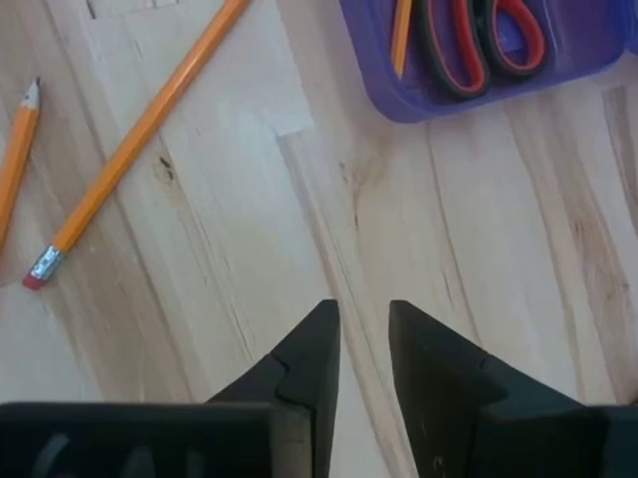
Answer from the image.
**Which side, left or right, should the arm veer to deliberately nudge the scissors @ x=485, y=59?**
right

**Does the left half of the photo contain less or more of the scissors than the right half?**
less

